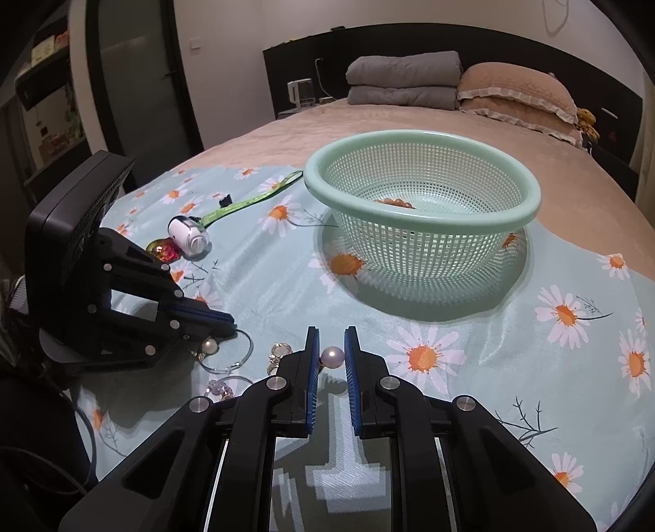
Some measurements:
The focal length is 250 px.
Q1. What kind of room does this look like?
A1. A bedroom

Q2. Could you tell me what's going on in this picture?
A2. A gripper with two black jaws holds a small piece of pearl jewellery above a bed covered with a daisy-print cloth, where a pale green basket and a few small items sit.

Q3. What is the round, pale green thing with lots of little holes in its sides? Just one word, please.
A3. Basket

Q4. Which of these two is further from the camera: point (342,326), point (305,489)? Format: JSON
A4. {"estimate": "point (342,326)"}

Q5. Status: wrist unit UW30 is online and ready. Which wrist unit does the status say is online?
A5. The wrist unit that is online is UW30.

